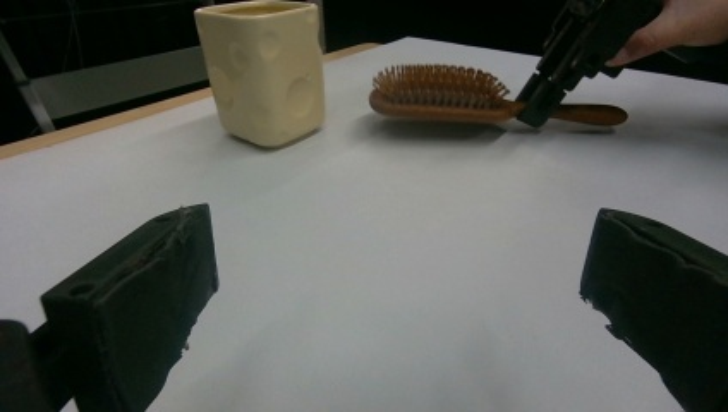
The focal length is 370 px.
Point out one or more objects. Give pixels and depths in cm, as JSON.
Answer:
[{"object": "cream cup", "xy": [261, 71], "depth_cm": 29.1}]

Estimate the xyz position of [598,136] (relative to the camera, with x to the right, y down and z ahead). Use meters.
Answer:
(0.225, -0.067, 0.356)

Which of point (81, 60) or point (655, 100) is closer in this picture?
point (655, 100)

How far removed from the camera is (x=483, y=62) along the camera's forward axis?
565 millimetres

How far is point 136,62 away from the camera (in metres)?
1.510

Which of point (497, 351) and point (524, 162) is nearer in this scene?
point (497, 351)

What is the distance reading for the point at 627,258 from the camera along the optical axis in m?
0.076

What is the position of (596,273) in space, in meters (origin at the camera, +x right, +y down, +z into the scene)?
(0.053, 0.015, 0.085)

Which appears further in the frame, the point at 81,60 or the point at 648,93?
the point at 81,60

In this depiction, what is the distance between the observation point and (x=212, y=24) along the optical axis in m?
0.288

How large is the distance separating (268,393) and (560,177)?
261 mm

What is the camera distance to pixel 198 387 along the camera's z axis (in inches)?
6.19

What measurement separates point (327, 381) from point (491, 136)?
11.00 inches

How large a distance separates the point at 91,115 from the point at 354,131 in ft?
5.190

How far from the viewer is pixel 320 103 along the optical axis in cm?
35.1

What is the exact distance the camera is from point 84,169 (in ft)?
1.021

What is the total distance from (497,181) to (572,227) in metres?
0.067

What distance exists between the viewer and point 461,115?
0.333 metres
